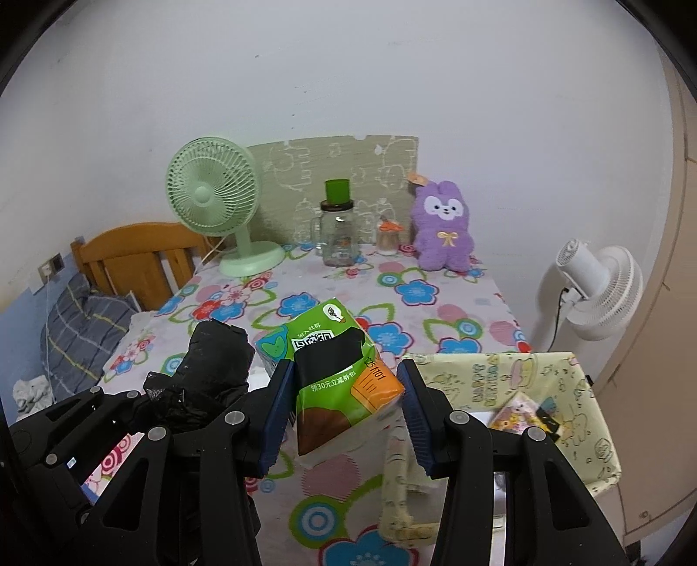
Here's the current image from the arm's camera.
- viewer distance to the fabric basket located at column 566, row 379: 20 centimeters.
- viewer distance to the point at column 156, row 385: 9 centimeters.
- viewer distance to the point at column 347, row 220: 54 centimeters.
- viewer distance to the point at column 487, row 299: 46 centimeters.
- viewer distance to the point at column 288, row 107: 52 centimeters.
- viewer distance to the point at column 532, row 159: 50 centimeters.
